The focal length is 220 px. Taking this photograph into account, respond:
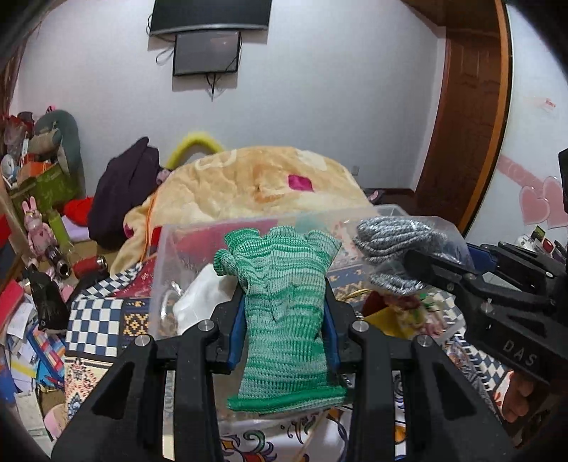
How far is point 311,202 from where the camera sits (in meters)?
0.59

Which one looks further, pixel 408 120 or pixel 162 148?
pixel 408 120

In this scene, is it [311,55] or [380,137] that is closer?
[311,55]

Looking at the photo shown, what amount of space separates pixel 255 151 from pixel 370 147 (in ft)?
4.56

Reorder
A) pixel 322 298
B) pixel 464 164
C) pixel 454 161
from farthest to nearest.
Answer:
pixel 454 161
pixel 464 164
pixel 322 298

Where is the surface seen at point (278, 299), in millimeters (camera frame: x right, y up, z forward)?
(-3, -30, 92)

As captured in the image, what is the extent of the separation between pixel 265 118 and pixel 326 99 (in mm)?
475

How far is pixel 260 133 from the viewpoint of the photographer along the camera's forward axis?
4.573 ft

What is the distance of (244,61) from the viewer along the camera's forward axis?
3.471ft

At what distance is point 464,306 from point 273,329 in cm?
9.4

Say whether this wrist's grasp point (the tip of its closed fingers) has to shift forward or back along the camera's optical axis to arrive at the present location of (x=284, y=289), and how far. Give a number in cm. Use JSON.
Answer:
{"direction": "back", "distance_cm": 3.6}

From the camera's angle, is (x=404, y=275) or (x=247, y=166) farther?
(x=247, y=166)

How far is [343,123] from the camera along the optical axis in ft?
4.98

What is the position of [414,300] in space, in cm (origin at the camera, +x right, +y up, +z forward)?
(9.3, -5.1, 13.1)

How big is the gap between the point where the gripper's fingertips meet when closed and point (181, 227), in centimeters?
10.8

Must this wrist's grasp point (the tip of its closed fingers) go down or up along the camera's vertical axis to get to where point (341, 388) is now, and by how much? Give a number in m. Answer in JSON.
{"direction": "down", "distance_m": 0.029}

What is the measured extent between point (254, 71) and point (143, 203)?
1.10 metres

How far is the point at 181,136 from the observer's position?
122.7cm

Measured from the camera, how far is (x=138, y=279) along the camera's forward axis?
279 millimetres

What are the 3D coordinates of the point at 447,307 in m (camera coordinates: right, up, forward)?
(0.209, -0.099, 0.208)

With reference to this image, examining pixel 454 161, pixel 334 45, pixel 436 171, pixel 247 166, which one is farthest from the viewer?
pixel 436 171

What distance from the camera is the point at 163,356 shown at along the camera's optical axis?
6.2 centimetres

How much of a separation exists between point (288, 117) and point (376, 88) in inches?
31.70

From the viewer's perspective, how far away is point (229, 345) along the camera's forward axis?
71 mm

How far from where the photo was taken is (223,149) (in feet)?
4.50

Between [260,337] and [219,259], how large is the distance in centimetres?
5.0

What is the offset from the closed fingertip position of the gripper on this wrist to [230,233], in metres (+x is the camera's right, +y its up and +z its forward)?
(-0.034, 0.032, 0.006)
